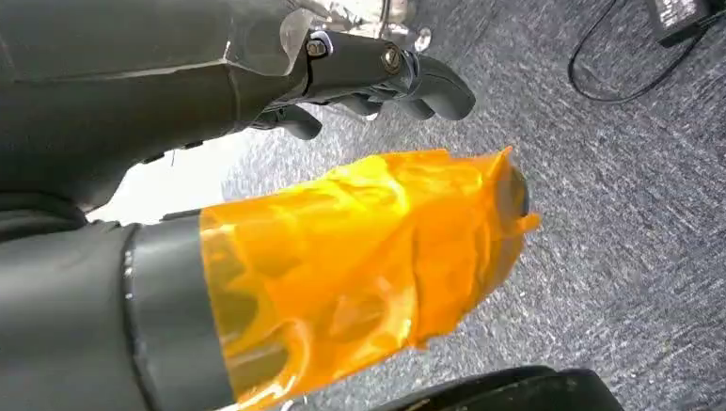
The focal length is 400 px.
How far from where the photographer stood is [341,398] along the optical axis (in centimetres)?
84.5

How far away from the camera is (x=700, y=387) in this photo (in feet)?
1.313

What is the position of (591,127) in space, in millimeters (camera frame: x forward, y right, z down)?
(505, 289, -99)

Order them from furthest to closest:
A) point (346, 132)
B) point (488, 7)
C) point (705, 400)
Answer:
point (346, 132) > point (488, 7) > point (705, 400)

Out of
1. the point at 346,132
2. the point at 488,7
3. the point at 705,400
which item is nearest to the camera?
the point at 705,400

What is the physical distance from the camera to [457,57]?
700 mm

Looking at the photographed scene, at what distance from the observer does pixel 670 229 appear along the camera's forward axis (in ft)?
1.407

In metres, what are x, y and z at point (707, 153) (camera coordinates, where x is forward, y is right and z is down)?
(0.406, 0.355, -0.053)

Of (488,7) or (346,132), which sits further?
(346,132)

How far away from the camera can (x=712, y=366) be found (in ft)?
1.292

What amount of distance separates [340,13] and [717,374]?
2.471ft

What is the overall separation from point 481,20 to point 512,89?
149 mm

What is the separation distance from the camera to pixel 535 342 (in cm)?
54.5

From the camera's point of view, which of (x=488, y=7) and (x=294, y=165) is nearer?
(x=488, y=7)

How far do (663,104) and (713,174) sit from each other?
9.3 cm

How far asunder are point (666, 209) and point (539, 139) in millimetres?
183

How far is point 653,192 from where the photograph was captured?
44.4cm

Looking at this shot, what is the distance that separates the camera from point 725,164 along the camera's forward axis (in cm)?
39.4

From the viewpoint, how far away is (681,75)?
428 mm

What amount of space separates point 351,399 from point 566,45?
0.742 m

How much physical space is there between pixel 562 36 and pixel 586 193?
0.716 ft

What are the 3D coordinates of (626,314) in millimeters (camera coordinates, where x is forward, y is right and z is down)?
(460, 309, 128)

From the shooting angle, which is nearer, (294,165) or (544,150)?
(544,150)
